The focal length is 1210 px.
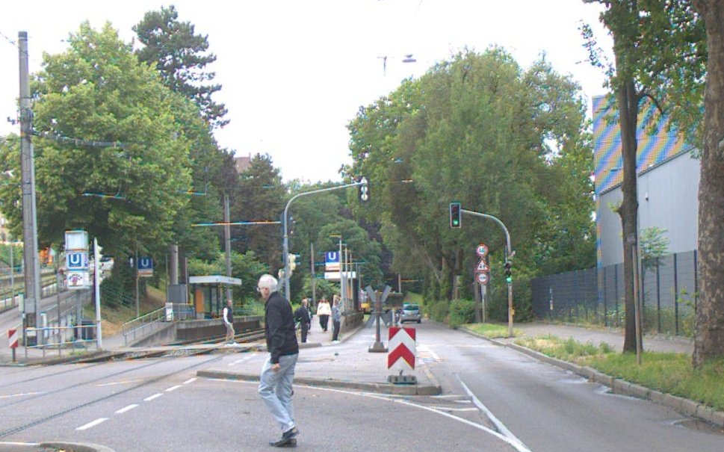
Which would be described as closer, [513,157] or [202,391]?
[202,391]

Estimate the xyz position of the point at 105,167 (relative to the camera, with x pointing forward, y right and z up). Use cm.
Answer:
(5797, -1210, 262)

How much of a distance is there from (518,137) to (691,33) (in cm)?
4557

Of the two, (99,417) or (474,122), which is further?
(474,122)

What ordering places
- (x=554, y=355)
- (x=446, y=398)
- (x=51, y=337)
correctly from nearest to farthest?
(x=446, y=398)
(x=554, y=355)
(x=51, y=337)

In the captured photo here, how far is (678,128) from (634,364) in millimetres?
5472

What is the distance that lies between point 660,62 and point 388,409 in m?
9.83

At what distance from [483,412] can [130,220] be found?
4278 cm

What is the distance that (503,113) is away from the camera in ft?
227

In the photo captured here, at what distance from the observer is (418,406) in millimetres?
18400

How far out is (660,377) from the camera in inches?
821

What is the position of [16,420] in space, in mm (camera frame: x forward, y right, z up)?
(16898, -4809, -2578)

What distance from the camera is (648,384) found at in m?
20.9

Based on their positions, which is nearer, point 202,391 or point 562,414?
point 562,414

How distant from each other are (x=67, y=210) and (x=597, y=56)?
34.8 meters

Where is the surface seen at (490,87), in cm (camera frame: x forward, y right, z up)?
(7824, 833, 850)

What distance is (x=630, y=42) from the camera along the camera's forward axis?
74.8ft

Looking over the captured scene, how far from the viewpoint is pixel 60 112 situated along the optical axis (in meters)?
57.8

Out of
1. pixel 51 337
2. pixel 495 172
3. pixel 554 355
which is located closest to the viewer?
pixel 554 355

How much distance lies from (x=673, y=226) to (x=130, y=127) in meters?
25.7

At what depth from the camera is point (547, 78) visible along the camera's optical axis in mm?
74027

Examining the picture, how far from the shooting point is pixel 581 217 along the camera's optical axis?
78.9 metres

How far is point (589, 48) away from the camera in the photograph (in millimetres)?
29258
